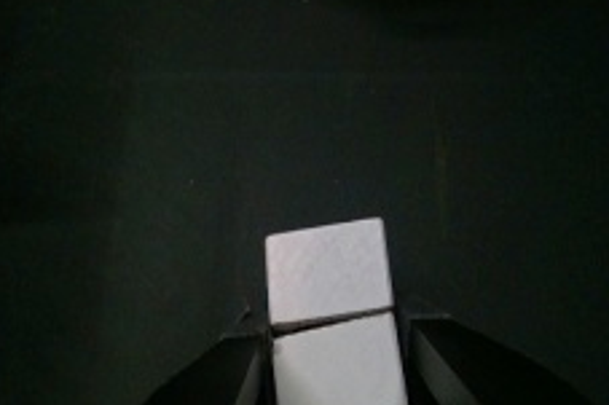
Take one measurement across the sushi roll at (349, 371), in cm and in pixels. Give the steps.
Actual span ≈ 3.3 cm
Edges: (277, 387), (397, 361)
Apparent span = sqrt((397 - 277)^2 + (387 - 361)^2) = 123 px
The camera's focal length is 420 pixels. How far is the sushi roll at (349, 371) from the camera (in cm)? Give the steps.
Depth = focal length * actual span / apparent span = 420 * 3.3 / 123 = 11.3 cm
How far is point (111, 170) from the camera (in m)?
0.17
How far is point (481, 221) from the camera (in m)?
0.15
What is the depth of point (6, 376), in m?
0.16
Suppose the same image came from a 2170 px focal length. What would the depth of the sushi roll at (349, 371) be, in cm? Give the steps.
Depth = focal length * actual span / apparent span = 2170 * 3.3 / 123 = 58.2 cm
